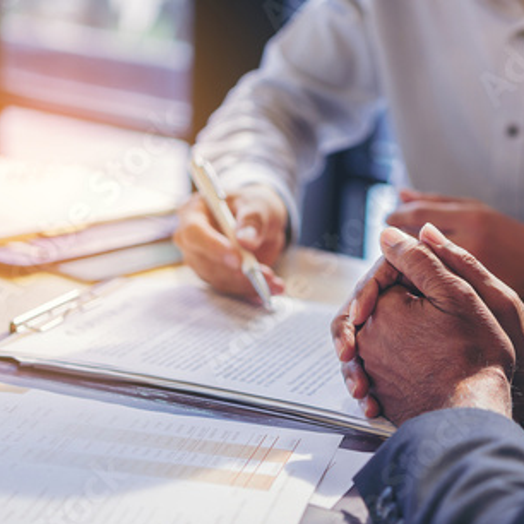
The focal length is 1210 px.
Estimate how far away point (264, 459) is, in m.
0.713
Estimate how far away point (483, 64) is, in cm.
120.9
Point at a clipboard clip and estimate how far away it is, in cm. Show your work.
Position in the image: (60, 309)
Opposite edges: (9, 331), (124, 279)
Apparent span = sqrt((124 - 9)^2 + (331 - 279)^2) = 126 px
Actual span ≈ 9.2 cm
Depth = focal length * actual span / apparent span = 1210 * 9.2 / 126 = 88.3 cm
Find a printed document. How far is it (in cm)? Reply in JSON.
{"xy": [204, 346], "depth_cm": 84.3}
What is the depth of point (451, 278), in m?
0.759
